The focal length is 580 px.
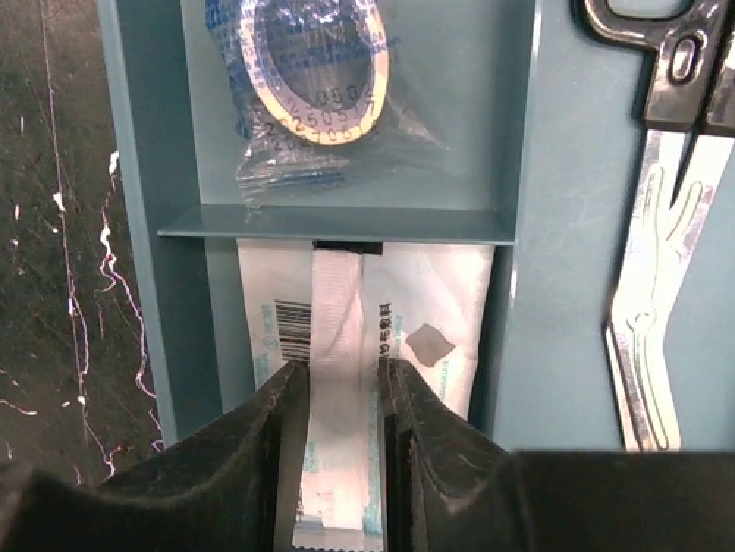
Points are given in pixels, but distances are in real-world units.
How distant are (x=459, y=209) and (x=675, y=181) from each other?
5.0cm

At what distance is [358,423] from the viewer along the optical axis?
157 mm

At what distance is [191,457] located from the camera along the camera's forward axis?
8.1 centimetres

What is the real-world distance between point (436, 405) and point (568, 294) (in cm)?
5.7

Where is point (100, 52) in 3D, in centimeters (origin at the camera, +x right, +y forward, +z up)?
(-6.1, 13.4, 5.1)

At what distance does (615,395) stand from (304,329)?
84 mm

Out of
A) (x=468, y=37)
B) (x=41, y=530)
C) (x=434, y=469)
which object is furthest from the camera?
(x=468, y=37)

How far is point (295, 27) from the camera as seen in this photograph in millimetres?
110

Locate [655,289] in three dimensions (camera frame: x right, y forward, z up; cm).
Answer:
(7.0, 14.0, -0.3)

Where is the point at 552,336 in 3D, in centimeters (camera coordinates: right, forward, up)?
(4.8, 14.7, -1.6)

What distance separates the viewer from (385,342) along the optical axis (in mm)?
143

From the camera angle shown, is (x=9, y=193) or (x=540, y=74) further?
(x=9, y=193)

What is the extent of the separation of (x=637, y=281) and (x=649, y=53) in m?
0.051

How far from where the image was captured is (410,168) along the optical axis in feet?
0.446

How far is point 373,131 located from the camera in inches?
5.24

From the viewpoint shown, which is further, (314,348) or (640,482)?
(314,348)

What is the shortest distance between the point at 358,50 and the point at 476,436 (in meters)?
0.075

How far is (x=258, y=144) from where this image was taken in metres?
0.129

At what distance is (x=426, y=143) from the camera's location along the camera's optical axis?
134 millimetres

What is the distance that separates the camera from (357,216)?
0.135m

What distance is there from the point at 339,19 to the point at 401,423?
0.075 m

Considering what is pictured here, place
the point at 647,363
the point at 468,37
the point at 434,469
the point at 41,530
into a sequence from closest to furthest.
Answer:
the point at 41,530 < the point at 434,469 < the point at 468,37 < the point at 647,363

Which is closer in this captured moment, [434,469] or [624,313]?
[434,469]
